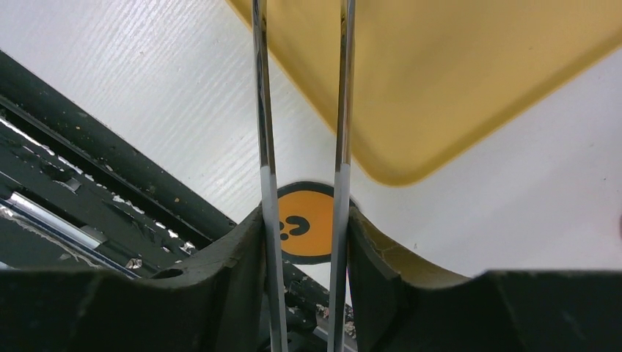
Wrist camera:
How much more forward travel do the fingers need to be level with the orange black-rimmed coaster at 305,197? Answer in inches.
2.7 in.

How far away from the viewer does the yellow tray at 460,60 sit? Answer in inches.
8.5 in.

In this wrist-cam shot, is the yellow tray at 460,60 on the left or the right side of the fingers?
Right.

